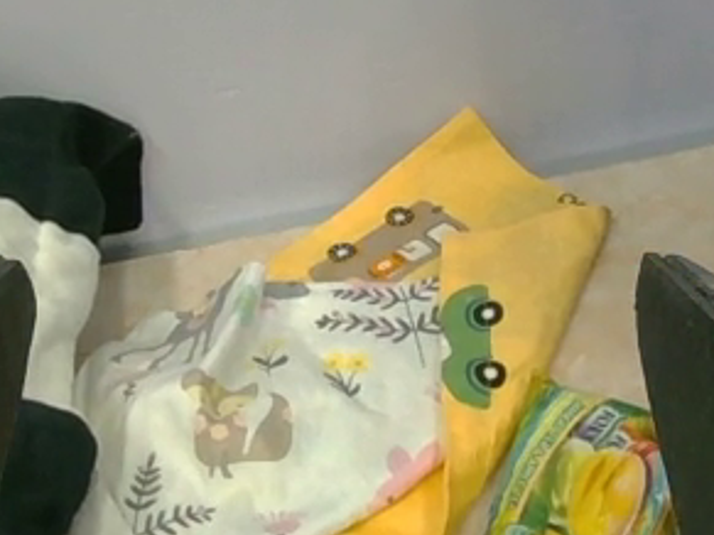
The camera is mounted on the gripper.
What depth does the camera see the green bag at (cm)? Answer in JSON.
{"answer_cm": 51.5}

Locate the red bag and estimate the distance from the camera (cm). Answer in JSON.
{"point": null, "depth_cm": null}

